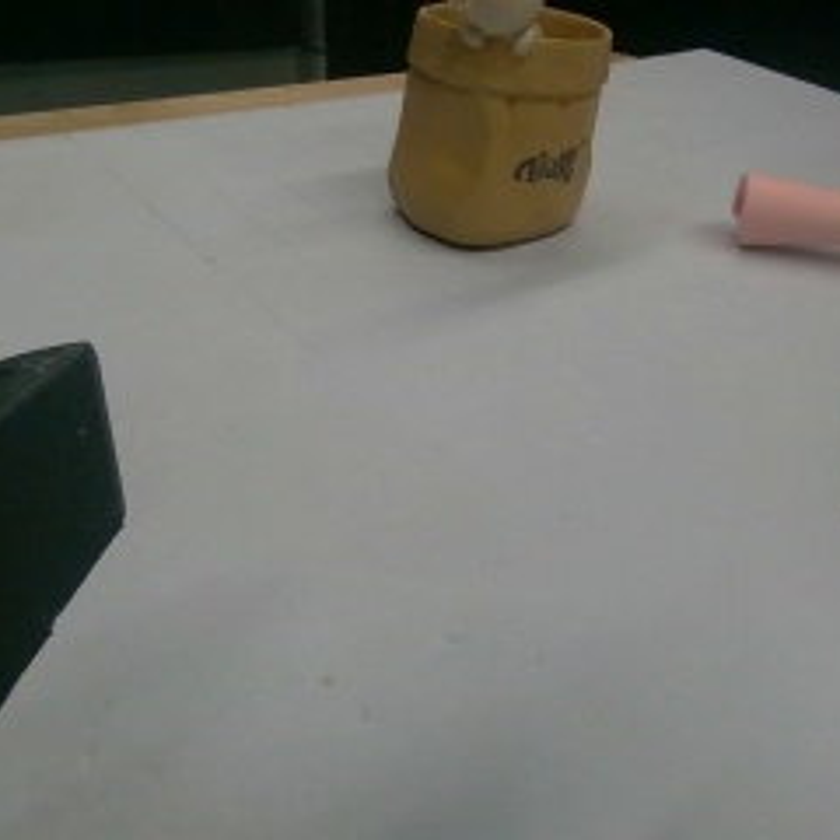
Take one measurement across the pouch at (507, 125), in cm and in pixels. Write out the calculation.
Real size ≈ 7.4 cm
Opposite edges: (405, 108), (592, 139)
Apparent size = sqrt((592 - 405)^2 + (139 - 108)^2) = 190 px
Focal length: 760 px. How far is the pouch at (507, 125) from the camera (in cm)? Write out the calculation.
Distance = focal length * real size / apparent size = 760 * 7.4 / 190 = 29.6 cm
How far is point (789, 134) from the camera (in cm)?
48.4
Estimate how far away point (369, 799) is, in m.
0.13
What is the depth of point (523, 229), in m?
0.30
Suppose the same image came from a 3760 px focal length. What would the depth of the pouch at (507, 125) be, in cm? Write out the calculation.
Distance = focal length * real size / apparent size = 3760 * 7.4 / 190 = 146.4 cm
